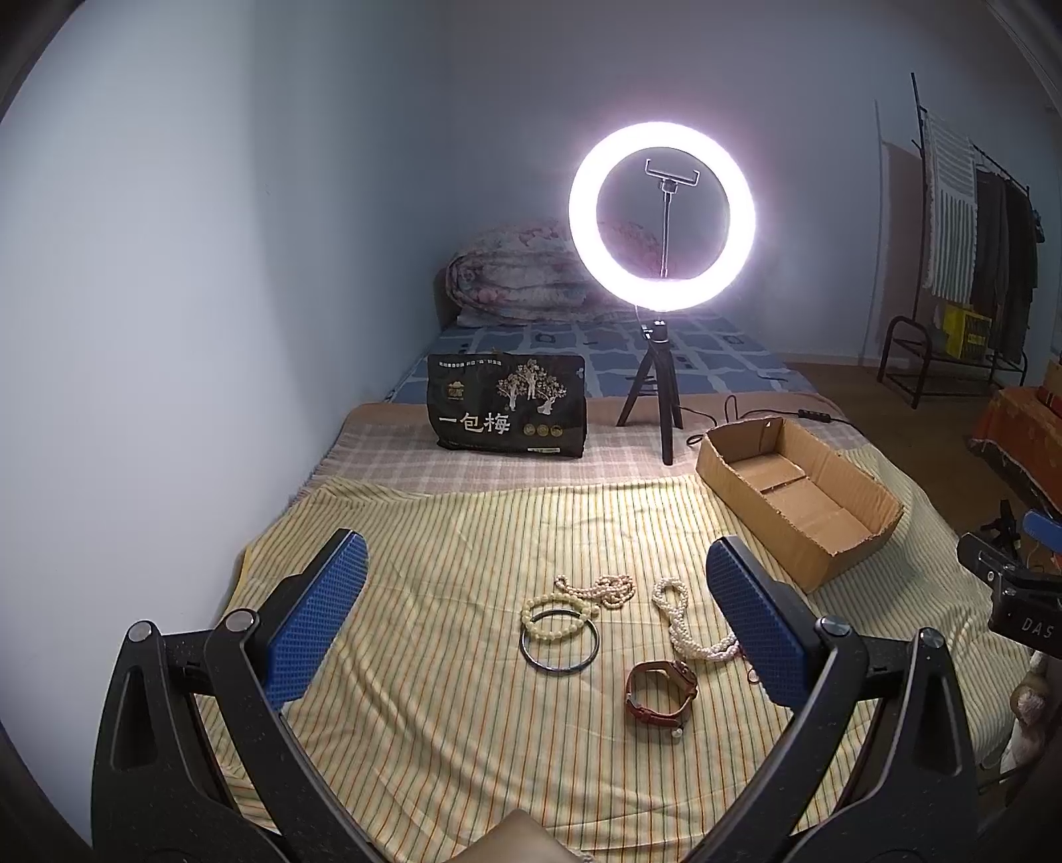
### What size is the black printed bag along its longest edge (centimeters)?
approximately 23.7 centimetres

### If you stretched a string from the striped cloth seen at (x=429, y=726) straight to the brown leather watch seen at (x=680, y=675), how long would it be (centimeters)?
approximately 20.9 centimetres

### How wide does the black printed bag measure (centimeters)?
approximately 14.3 centimetres

